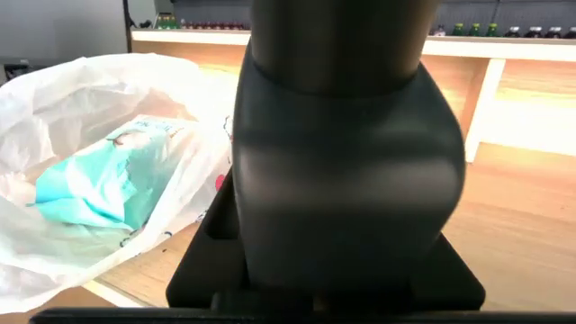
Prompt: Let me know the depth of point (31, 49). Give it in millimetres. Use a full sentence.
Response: Looking through the camera, point (31, 49) is about 641 millimetres away.

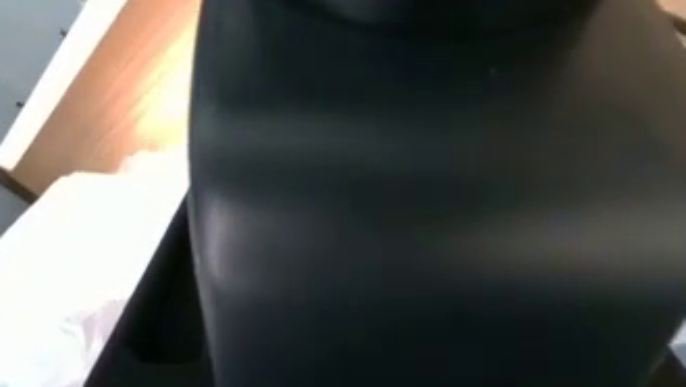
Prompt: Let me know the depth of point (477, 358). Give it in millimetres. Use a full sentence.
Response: Looking through the camera, point (477, 358) is about 57 millimetres away.

